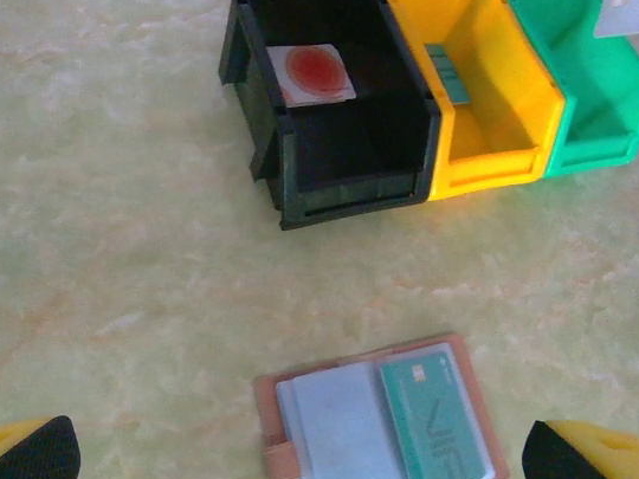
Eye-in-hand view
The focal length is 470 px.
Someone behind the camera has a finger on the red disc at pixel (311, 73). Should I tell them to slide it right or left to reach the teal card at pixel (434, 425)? Right
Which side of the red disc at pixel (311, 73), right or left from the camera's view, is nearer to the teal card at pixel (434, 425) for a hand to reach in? Right
